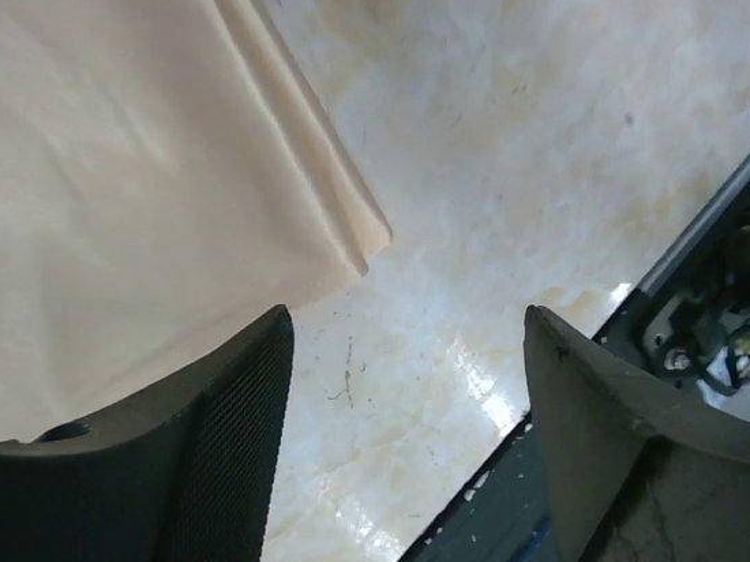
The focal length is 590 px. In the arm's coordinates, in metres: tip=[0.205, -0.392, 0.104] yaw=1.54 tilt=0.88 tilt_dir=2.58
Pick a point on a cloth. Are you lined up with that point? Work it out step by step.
Cloth: at (92, 184)
Where the gripper would land if it went straight down: (288, 267)
Gap right in the picture ~ -0.065 m
Gap up in the picture ~ 0.033 m
Picture right, in the arm's axes = (cos(yaw), sin(yaw)) = (cos(1.54), sin(1.54)) = (0.031, 1.000)
Picture up, in the arm's axes = (-sin(yaw), cos(yaw)) = (-1.000, 0.031)
Move = gap right * picture right + gap up * picture up = -0.065 * (0.031, 1.000) + 0.033 * (-1.000, 0.031) = (-0.035, -0.064) m
Goal = tip + move = (0.205, -0.392) + (-0.035, -0.064) = (0.170, -0.456) m
Distance to move = sqrt((-0.035)**2 + (-0.064)**2) = 0.073 m
Lined up (within 0.02 m)? 0.073 >= 0.02, so no
